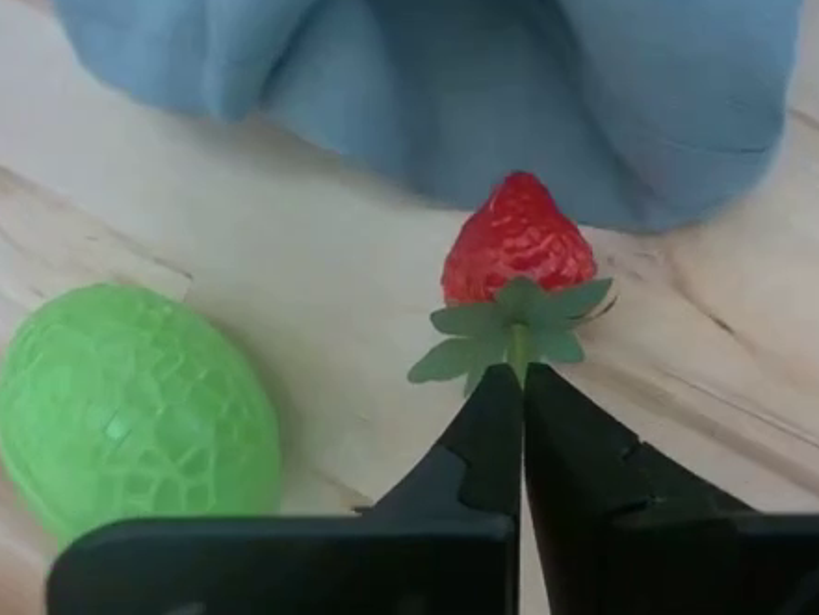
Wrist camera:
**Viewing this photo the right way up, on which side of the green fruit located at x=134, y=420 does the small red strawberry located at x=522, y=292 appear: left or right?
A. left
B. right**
B

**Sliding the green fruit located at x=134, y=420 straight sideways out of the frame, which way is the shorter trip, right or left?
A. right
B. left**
B

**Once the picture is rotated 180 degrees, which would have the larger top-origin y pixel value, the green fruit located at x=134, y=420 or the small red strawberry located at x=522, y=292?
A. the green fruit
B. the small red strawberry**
B

